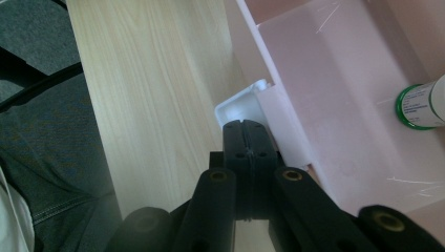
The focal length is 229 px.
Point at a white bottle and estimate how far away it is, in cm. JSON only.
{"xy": [423, 105], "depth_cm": 17.4}
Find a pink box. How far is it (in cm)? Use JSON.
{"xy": [315, 83], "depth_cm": 20.7}
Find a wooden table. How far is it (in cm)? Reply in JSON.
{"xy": [146, 95], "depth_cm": 22.8}
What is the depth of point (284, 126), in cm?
8.3
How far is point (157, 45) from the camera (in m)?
0.231
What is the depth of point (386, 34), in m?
0.203
